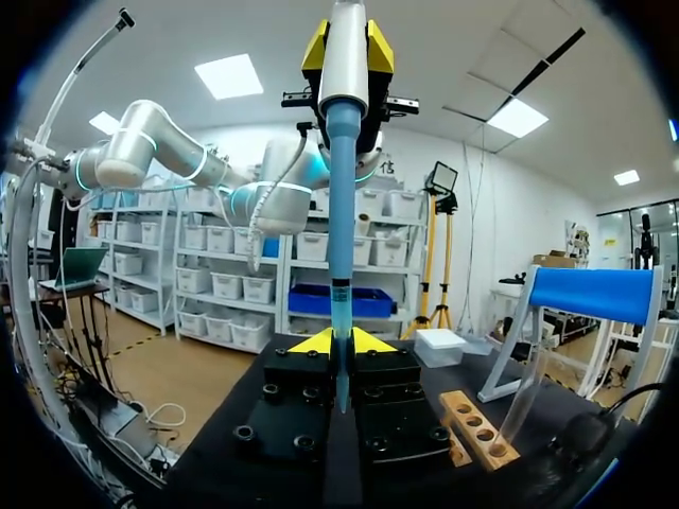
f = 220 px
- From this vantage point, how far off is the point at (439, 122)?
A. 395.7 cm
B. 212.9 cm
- B
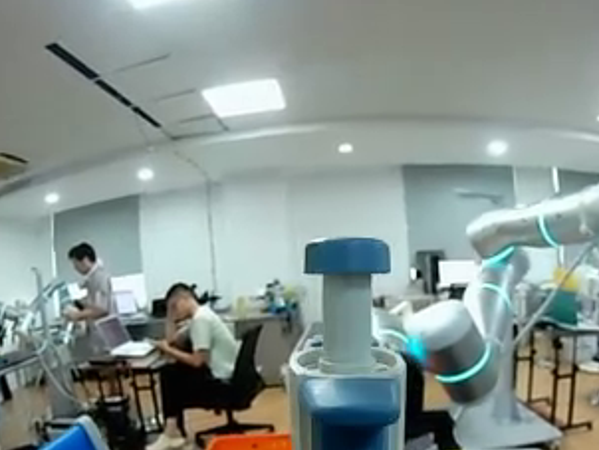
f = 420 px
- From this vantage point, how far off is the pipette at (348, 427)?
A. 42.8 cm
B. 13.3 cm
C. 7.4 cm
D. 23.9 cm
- C
